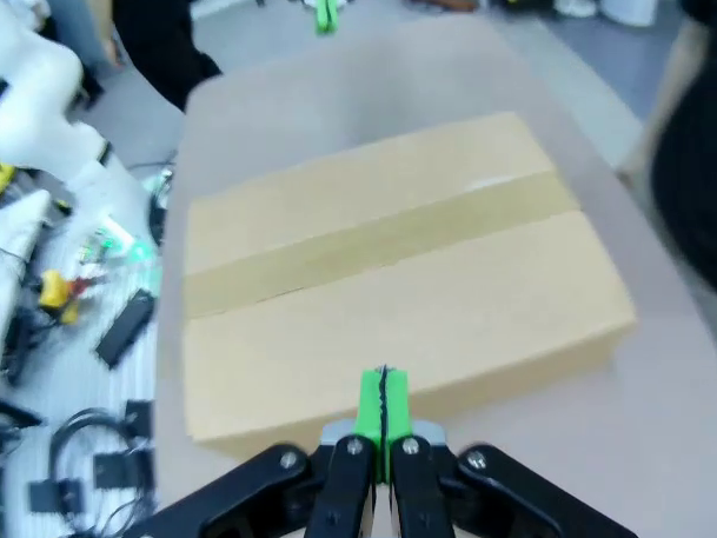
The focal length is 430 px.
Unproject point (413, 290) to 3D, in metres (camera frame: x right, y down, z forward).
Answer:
(0.041, 0.015, 0.309)

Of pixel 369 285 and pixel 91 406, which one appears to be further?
pixel 91 406

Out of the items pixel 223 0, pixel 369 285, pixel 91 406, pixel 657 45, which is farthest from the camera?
pixel 223 0

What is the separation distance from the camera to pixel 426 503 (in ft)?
0.266

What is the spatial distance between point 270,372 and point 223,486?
0.216 meters

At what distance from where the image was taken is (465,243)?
12.63 inches

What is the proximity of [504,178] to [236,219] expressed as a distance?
0.246 m

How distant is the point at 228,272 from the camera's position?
35.3cm

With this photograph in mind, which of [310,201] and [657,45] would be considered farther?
[657,45]

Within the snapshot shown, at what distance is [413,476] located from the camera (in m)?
0.090

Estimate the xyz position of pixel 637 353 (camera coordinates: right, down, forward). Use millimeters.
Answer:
(270, 81, 344)

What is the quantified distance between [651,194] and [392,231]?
1.413 ft

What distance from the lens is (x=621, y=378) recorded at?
33.7 cm

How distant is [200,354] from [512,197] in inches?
11.19

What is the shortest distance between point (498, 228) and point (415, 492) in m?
0.269

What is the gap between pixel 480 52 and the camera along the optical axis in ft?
2.103

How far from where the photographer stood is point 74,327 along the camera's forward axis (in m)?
0.698

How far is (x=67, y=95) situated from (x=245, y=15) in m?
3.220

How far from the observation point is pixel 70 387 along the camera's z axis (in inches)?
24.72

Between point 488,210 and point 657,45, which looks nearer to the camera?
point 488,210

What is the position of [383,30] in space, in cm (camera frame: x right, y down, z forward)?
(4.7, -46.6, 73.8)

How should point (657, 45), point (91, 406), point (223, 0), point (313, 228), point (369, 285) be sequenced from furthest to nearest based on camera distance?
point (223, 0) → point (657, 45) → point (91, 406) → point (313, 228) → point (369, 285)

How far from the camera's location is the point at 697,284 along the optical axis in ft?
1.488
